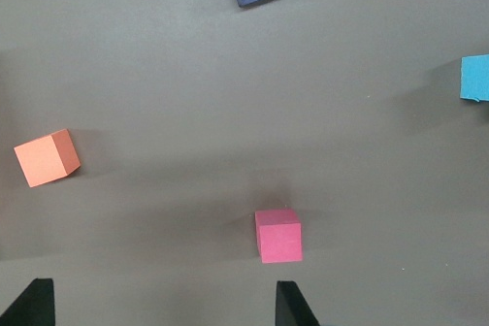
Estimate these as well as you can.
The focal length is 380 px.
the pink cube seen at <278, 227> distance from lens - 528 mm
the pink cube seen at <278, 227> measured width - 62 mm
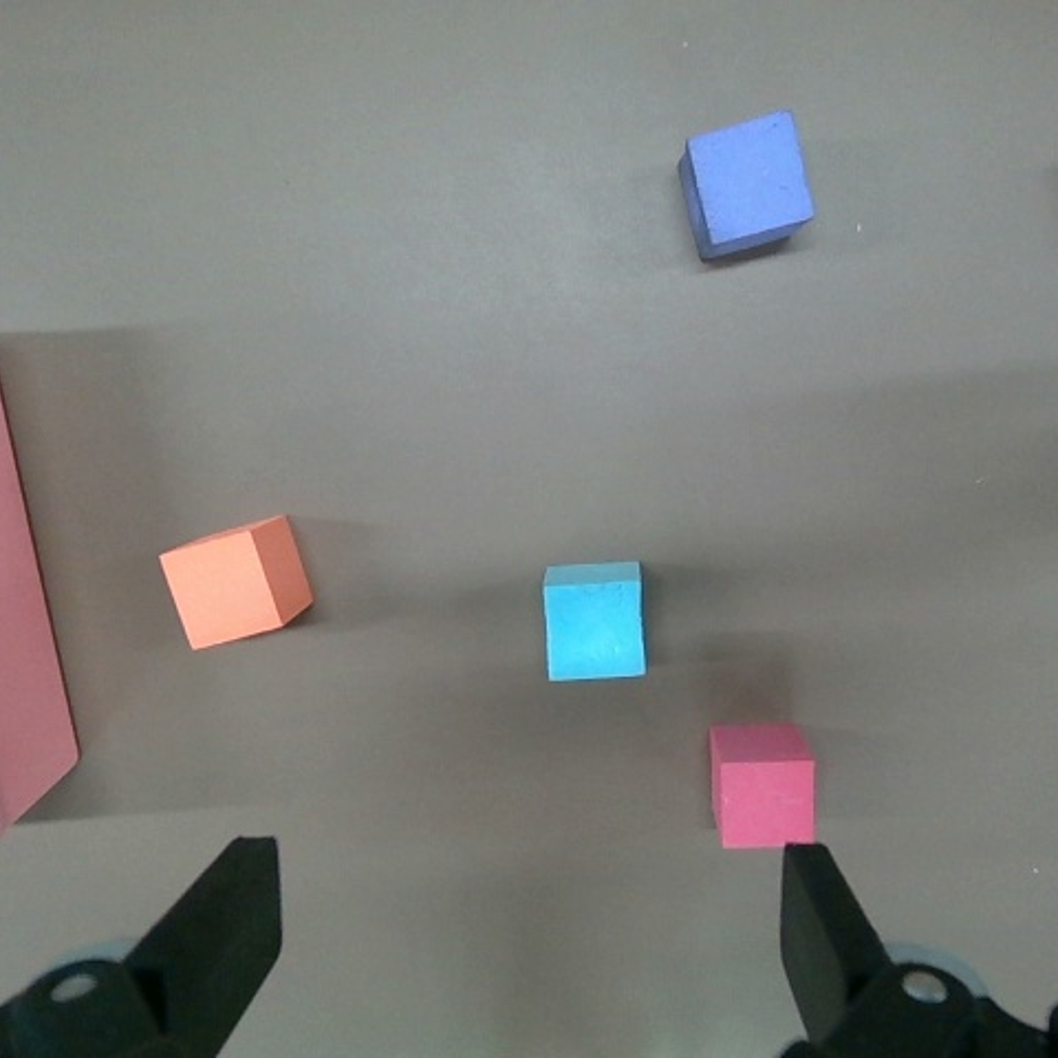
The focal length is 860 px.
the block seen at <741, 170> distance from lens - 464 mm
